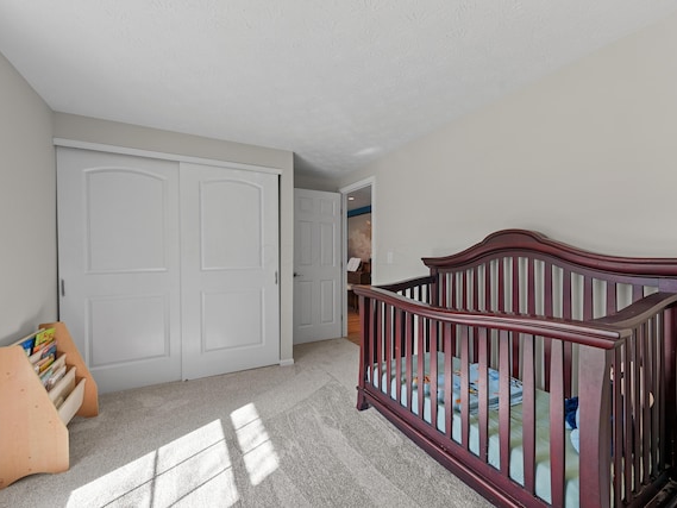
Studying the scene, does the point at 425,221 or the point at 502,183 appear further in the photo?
the point at 425,221

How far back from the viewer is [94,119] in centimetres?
230

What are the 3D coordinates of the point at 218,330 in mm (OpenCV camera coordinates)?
(-1097, 691, 2767)

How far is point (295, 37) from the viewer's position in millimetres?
1457

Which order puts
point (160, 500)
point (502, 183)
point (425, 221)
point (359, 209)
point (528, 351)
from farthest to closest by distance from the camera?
point (359, 209), point (425, 221), point (502, 183), point (160, 500), point (528, 351)

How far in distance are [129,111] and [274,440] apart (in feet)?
8.04

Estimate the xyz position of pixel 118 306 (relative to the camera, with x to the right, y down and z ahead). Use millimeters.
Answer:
(-1763, 417, 2414)

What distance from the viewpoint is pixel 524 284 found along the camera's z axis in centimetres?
191

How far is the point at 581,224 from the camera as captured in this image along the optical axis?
5.51 ft

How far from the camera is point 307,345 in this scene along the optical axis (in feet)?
12.2

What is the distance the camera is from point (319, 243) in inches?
154

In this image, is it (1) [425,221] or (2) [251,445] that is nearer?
(2) [251,445]

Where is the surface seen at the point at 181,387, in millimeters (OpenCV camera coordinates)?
(-1298, 1097, 2501)

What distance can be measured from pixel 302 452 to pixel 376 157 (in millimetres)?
2728

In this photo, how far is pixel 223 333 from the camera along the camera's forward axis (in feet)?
9.14

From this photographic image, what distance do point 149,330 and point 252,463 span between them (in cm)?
154

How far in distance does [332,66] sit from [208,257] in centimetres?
186

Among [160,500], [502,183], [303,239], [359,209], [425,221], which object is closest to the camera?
[160,500]

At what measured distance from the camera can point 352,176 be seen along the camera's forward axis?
3.79 metres

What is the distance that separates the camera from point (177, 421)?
1.98 meters

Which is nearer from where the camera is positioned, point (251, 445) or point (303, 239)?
point (251, 445)

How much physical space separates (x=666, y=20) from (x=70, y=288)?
3797 mm

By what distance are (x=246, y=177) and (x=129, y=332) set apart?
164 cm
